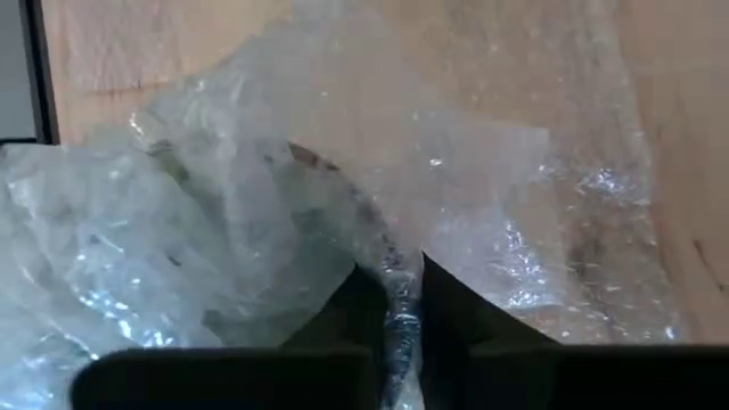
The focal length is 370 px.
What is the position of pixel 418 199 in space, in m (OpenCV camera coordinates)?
(0.027, -0.003, 0.181)

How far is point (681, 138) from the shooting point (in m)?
0.159

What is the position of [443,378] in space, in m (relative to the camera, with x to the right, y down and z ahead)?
(0.015, 0.032, 0.068)

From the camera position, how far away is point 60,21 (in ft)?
0.794

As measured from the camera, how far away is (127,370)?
1.35 inches

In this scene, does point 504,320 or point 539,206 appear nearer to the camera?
point 504,320

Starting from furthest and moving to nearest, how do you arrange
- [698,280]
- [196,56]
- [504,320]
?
[196,56]
[698,280]
[504,320]

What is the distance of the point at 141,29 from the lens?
8.90 inches

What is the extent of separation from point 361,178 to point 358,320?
124 mm

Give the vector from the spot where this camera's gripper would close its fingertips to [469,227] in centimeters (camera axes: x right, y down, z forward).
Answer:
(4.0, -0.8, 6.8)

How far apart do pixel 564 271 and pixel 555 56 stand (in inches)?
3.91

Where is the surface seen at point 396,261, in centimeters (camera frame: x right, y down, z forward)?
(0.9, 1.4, 9.6)

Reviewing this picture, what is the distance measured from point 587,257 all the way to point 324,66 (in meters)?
0.157

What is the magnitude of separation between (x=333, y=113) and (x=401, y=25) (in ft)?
0.186

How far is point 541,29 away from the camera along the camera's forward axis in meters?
0.173

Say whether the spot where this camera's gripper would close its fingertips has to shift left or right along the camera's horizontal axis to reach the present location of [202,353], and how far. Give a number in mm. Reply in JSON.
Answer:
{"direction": "left", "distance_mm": 25}

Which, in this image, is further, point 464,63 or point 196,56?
point 196,56

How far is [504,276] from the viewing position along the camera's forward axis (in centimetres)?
17.3

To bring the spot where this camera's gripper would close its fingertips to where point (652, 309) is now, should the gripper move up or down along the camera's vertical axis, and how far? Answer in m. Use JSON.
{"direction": "down", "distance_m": 0.026}

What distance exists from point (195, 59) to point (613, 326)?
0.256 metres

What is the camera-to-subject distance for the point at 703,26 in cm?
15.9

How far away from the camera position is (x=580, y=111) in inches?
6.62

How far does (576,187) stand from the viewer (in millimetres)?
167

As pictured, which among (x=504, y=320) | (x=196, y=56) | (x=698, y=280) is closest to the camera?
(x=504, y=320)

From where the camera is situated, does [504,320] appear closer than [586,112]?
Yes

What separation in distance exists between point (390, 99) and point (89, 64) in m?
0.198

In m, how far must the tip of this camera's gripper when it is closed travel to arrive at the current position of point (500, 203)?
0.087
